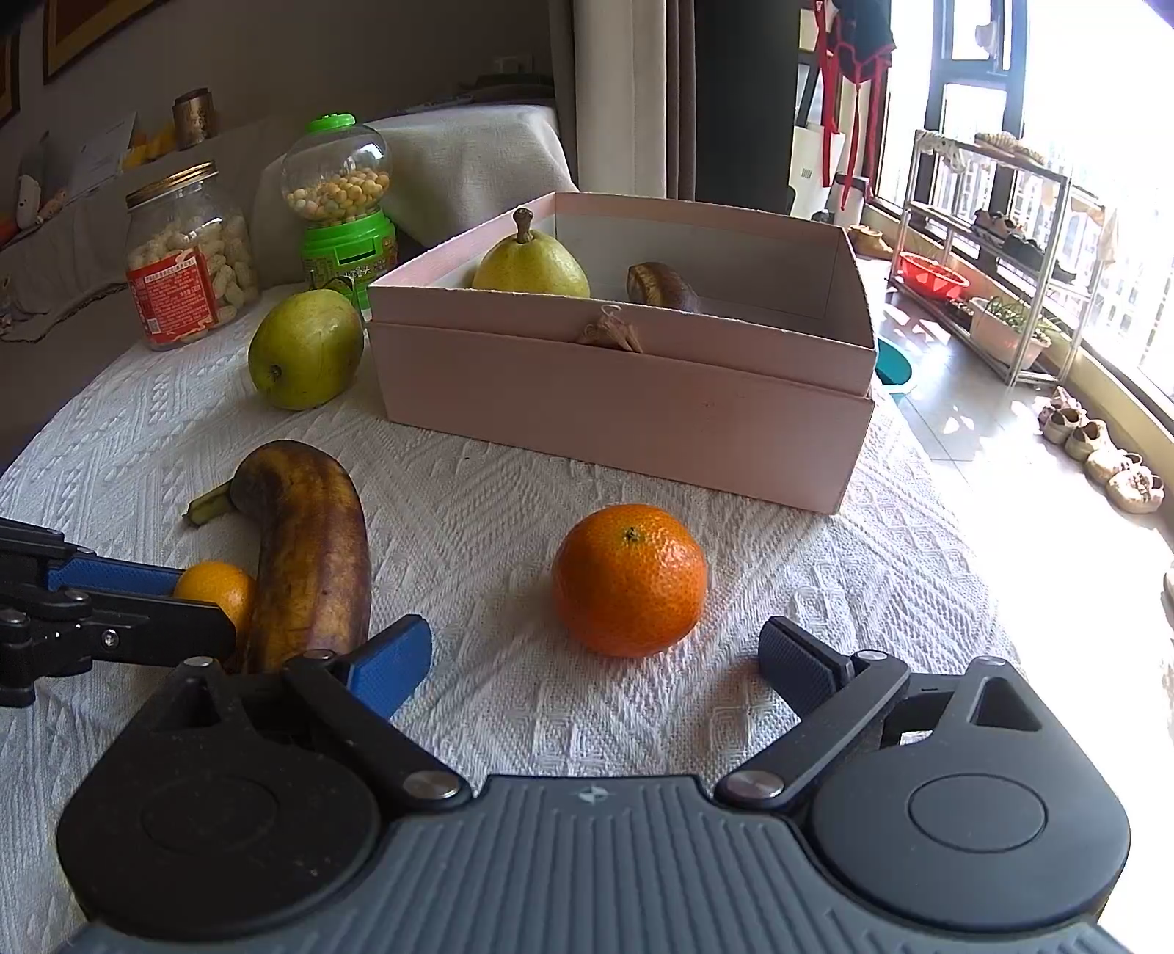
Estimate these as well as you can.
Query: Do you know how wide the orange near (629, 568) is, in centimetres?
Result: The orange near (629, 568): about 4 centimetres.
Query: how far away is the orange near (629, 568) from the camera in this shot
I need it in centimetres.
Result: About 13 centimetres.
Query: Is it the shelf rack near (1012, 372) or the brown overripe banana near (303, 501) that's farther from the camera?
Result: I'd go with the shelf rack.
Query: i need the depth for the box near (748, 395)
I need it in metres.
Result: That's 0.17 metres.
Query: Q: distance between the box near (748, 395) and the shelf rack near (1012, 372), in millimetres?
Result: Estimated: 1833 millimetres.
